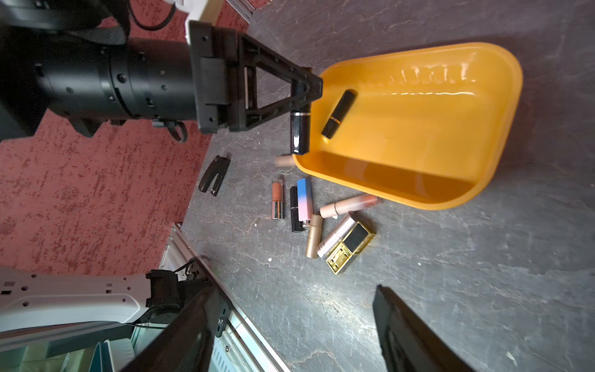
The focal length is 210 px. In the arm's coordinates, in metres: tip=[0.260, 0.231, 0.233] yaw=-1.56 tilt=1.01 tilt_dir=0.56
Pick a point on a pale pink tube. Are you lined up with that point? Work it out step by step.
Pale pink tube: at (352, 204)
Where the gripper would land if it went straight down: (411, 277)
Offset right in the image: about -0.060 m
Offset up in the image: about 0.091 m
Image right, in the arm's axes = (cos(yaw), sin(yaw)) = (cos(-1.56), sin(-1.56)) = (0.011, -1.000)
Image up, in the arm's axes = (-sin(yaw), cos(yaw)) = (1.000, 0.011)
Move = offset right * image right + offset up * image up = -0.060 * (0.011, -1.000) + 0.091 * (1.000, 0.011) = (0.090, 0.061) m
New position = tip + move = (0.260, 0.231) + (0.090, 0.061) = (0.350, 0.292) m
Length of the move = sqrt(0.090^2 + 0.061^2) = 0.109 m
Lined up (within 0.02 m)? 0.109 >= 0.02, so no
